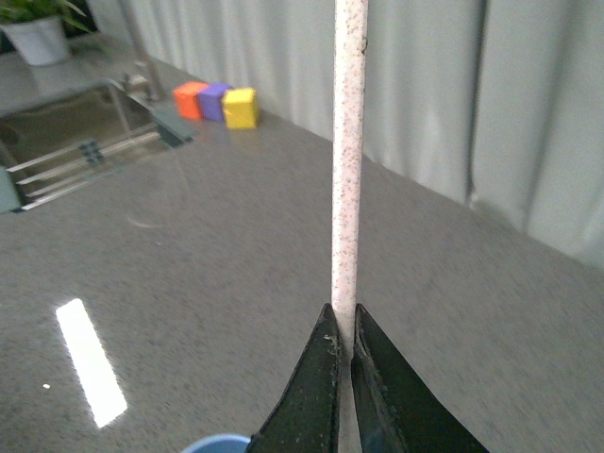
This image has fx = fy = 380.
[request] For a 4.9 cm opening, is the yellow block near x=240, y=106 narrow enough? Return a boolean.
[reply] False
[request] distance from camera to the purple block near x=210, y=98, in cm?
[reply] 83 cm, roughly.
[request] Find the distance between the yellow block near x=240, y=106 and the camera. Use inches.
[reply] Looks like 31 in.
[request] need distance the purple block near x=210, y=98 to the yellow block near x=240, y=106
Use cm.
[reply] My estimate is 8 cm.
